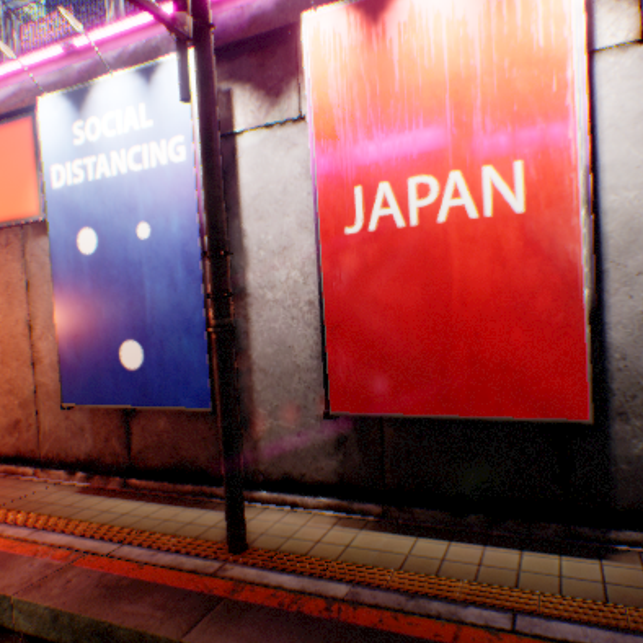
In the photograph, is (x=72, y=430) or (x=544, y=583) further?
(x=72, y=430)

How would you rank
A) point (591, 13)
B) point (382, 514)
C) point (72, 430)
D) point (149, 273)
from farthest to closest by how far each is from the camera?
point (72, 430), point (149, 273), point (382, 514), point (591, 13)

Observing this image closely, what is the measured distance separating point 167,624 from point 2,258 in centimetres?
717

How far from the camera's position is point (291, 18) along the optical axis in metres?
6.24

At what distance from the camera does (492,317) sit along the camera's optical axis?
5024 mm

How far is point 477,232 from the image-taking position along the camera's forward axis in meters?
5.04

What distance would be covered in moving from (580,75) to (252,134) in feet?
12.6

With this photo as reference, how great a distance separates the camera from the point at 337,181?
5608 mm

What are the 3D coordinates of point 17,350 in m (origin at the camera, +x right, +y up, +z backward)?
(-5.17, -0.49, -8.87)

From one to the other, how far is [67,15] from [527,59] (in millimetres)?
5228

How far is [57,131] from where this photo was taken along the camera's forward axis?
7274 mm

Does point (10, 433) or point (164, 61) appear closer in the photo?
point (164, 61)

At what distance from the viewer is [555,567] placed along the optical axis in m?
4.80

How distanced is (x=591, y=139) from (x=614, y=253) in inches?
45.5

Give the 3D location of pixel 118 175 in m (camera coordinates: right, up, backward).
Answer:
(-2.66, 1.91, -6.87)

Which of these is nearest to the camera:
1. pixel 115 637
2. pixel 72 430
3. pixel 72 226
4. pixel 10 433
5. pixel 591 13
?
pixel 115 637

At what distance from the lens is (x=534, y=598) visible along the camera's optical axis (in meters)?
4.30

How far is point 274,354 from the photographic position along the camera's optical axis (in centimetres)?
680

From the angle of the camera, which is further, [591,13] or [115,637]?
[591,13]

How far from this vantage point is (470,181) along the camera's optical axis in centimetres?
504

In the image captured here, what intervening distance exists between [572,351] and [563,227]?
1128 millimetres

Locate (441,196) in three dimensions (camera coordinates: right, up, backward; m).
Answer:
(1.18, 1.23, -5.16)

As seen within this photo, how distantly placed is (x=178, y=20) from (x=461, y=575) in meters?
5.81
